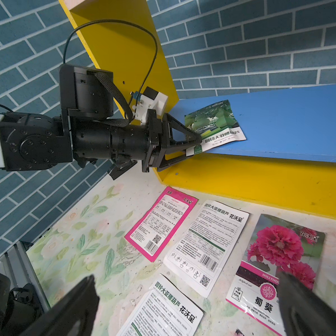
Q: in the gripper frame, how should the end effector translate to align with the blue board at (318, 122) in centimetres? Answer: right 23.0 centimeters, up 1.8 centimeters
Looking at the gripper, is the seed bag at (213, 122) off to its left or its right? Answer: right
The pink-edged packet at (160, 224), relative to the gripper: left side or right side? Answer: left
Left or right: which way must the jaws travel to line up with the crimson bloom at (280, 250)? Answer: right
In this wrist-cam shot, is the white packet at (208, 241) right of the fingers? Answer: yes
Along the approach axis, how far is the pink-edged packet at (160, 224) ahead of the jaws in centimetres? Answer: around 30.4 centimeters
